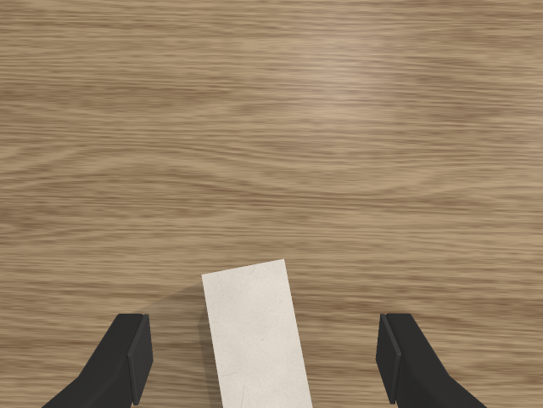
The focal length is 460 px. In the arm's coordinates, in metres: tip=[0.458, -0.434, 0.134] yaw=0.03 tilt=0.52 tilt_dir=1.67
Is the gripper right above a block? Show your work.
Block: pixel (256, 337)
Going straight down, the gripper lands at: (270, 318)
Error right in the picture ≈ -0.007 m
Error up in the picture ≈ -0.010 m
Picture right, in the arm's axes = (cos(yaw), sin(yaw)) = (cos(0.03), sin(0.03)) = (1.000, 0.030)
Picture up, in the arm's axes = (-sin(yaw), cos(yaw)) = (-0.030, 1.000)
Move = error right * picture right + error up * picture up = -0.007 * (1.000, 0.030) + (-0.010) * (-0.030, 1.000) = (-0.007, -0.010) m
Goal = tip + move = (0.458, -0.434) + (-0.007, -0.010) = (0.451, -0.444) m
Distance to move = sqrt((-0.007)^2 + (-0.010)^2) = 0.012 m
Lined up (within 0.02 m)? 0.012 < 0.02, so yes
